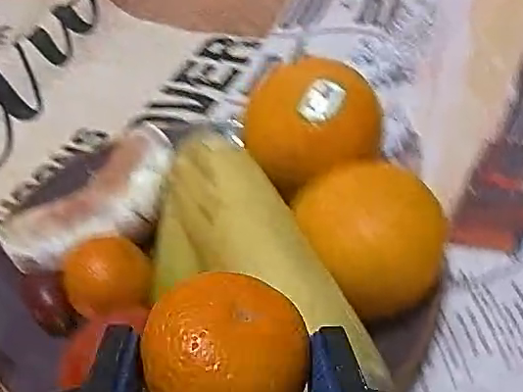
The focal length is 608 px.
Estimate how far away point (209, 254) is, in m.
0.20
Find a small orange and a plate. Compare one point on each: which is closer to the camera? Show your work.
Small orange: at (226, 354), depth ≈ 10.9 cm
Plate: at (410, 344), depth ≈ 21.0 cm
Compare the depths: 10.9 < 21.0
Closer: small orange
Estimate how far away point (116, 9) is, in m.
0.46
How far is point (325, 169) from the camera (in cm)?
25.0
